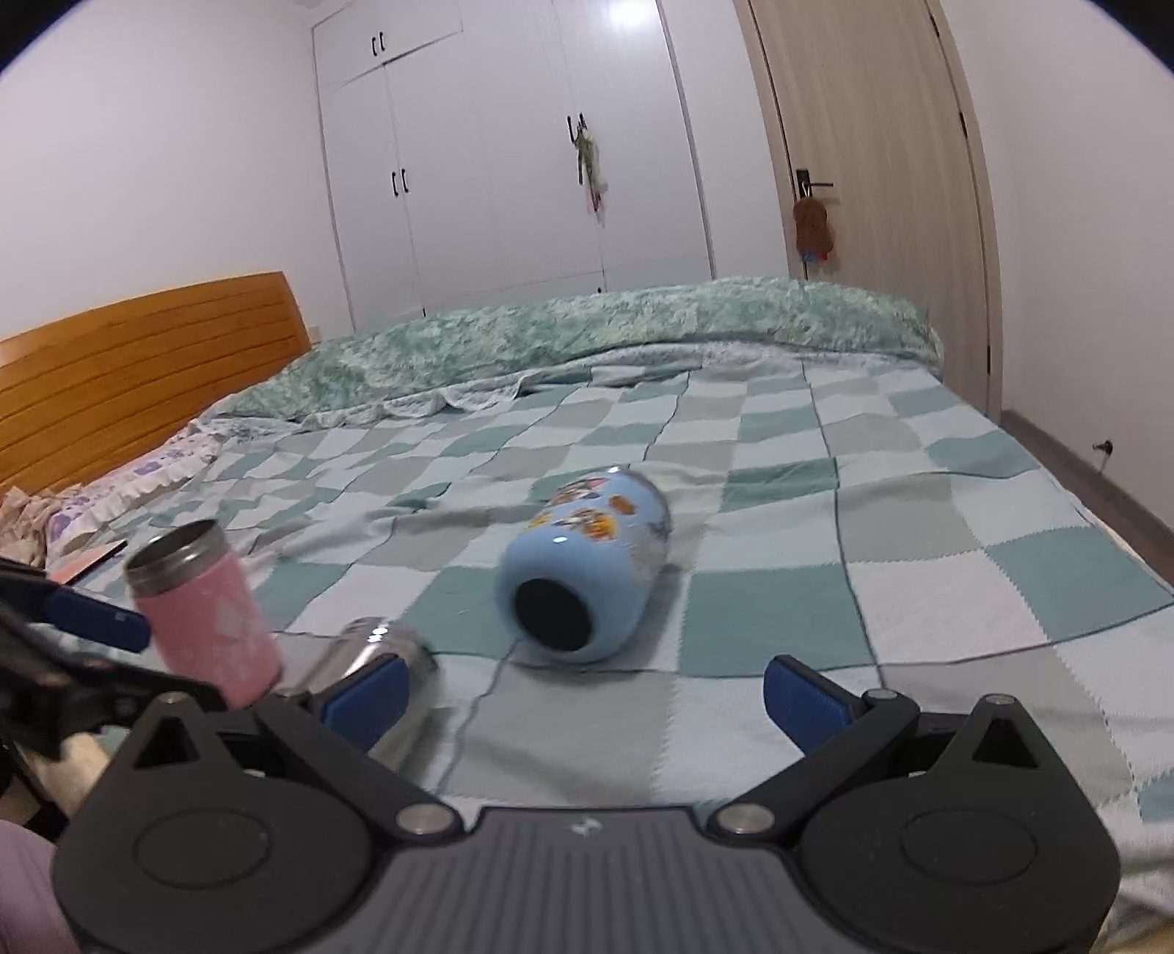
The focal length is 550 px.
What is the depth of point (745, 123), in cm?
161.3
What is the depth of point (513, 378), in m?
1.01
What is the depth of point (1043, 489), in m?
0.32
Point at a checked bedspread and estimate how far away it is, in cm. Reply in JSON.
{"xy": [916, 529], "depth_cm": 32.8}
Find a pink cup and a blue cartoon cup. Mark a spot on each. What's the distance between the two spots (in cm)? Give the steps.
Pink cup: at (210, 612), depth ≈ 26.0 cm
Blue cartoon cup: at (587, 565), depth ≈ 26.2 cm
Difference across the image ≈ 22.4 cm
Depth difference = 26.2 − 26.0 = 0.2 cm
Total distance = √(difference across the image² + depth difference²) = √(22.4² + 0.2²) = 22.4 cm
